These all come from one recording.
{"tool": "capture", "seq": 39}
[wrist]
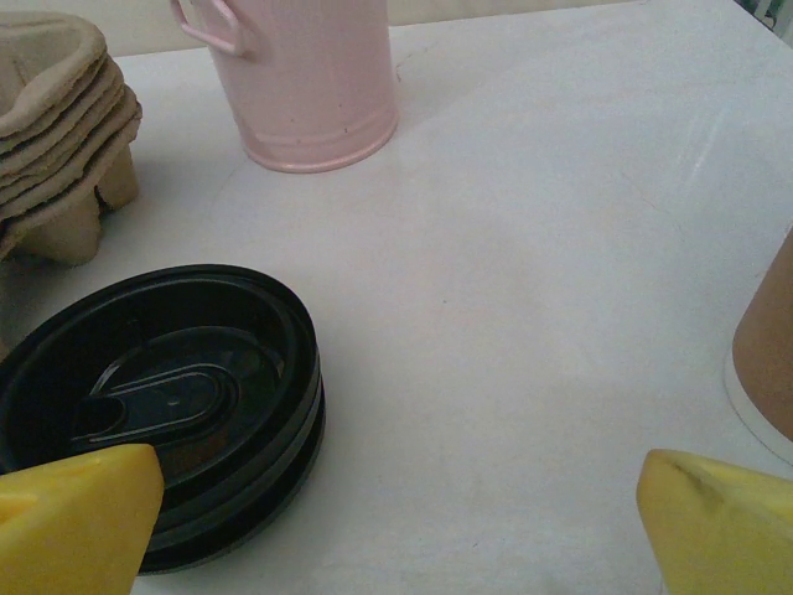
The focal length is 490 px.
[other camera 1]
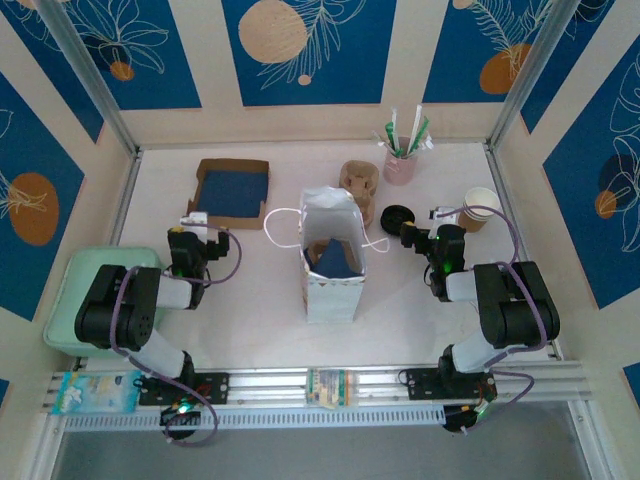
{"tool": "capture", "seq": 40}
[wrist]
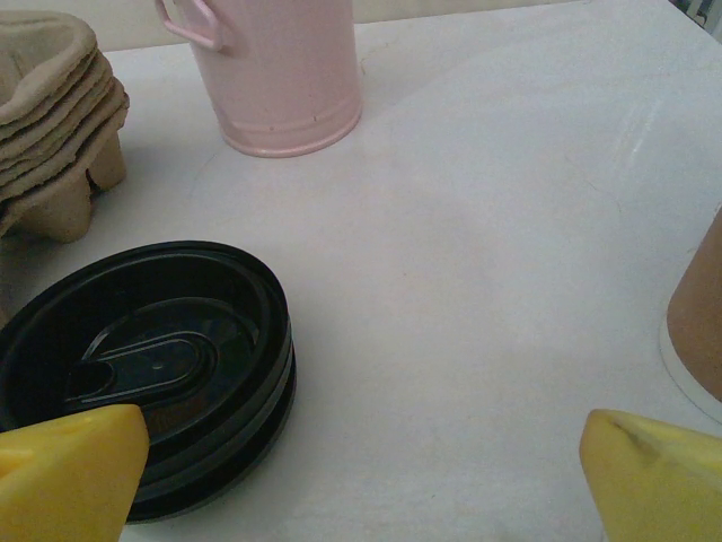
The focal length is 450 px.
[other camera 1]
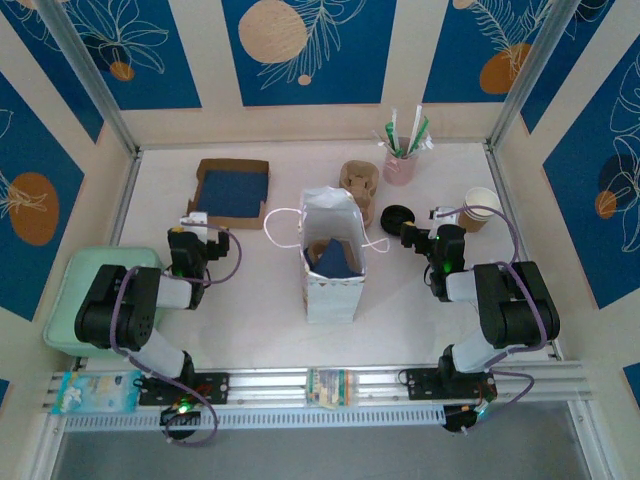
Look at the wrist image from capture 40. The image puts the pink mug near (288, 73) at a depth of 22.1 cm.
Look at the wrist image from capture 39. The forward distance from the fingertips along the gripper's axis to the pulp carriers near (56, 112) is 12.0 cm.
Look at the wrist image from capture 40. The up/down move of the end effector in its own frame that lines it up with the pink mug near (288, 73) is 6.1 cm up.
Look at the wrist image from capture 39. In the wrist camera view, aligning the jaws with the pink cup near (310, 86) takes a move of 4.2 cm to the left and 5.8 cm up.
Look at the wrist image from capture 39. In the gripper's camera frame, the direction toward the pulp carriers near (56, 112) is up.
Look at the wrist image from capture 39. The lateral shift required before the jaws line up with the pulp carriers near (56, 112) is 12.8 cm to the left.
